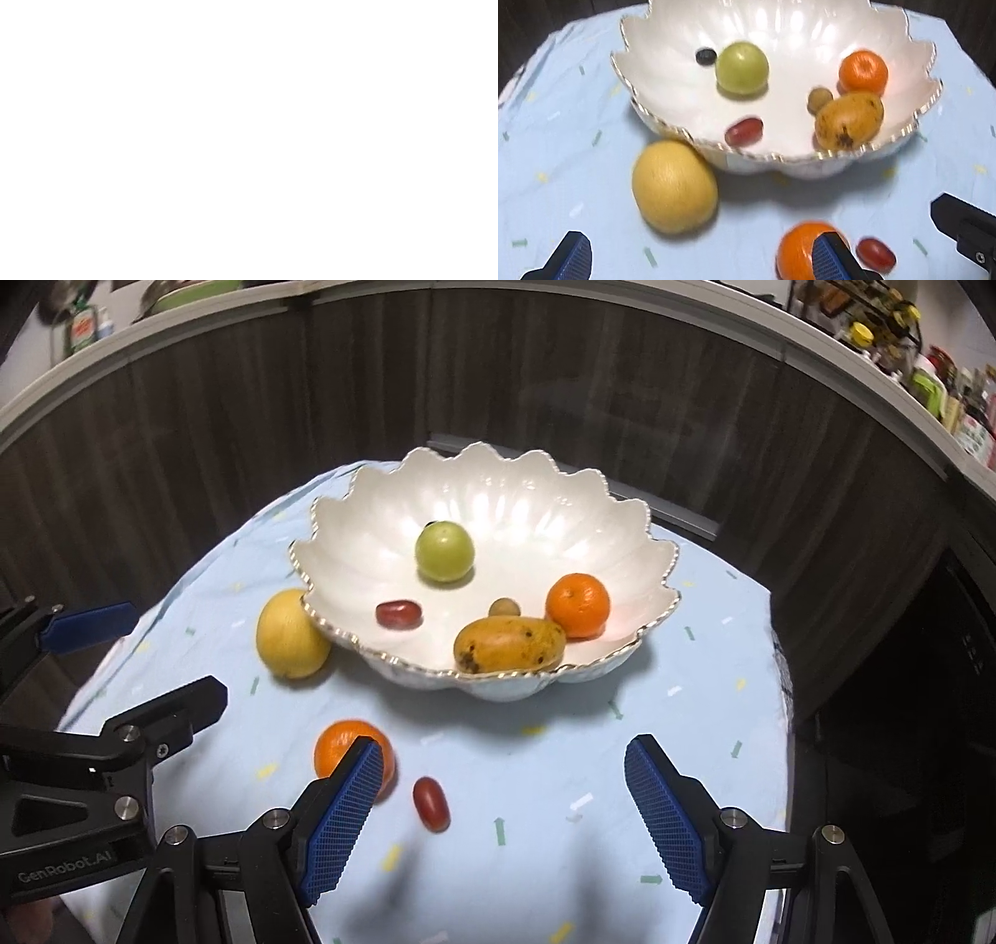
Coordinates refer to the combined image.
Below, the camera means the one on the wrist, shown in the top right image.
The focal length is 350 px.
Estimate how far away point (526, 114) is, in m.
0.319
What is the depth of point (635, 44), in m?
0.303
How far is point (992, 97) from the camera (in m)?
0.289
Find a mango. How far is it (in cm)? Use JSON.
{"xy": [849, 120], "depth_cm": 23.5}
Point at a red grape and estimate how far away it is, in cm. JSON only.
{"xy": [875, 253], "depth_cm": 20.0}
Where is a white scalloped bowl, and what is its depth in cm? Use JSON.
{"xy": [903, 42], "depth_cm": 28.9}
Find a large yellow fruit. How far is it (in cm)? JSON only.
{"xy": [675, 186], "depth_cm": 20.6}
